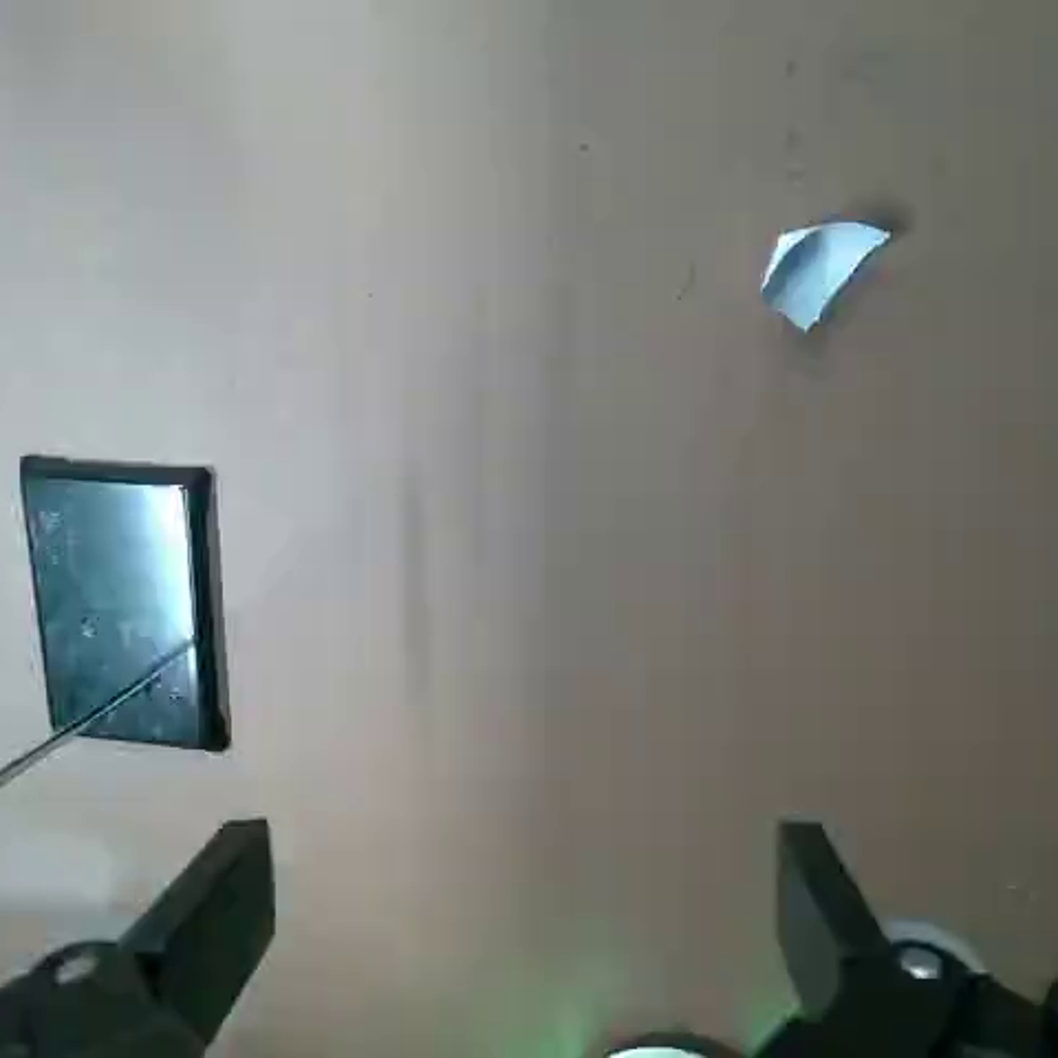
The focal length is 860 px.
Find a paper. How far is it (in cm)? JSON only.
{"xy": [812, 263], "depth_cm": 49.2}
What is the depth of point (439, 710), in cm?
59.6
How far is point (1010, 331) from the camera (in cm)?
49.4
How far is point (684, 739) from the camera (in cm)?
58.3
